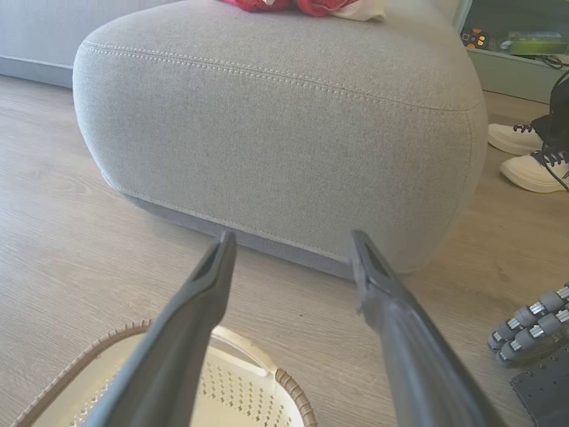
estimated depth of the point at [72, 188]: 667 millimetres.
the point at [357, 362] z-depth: 426 millimetres.
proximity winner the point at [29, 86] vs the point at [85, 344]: The point at [85, 344].
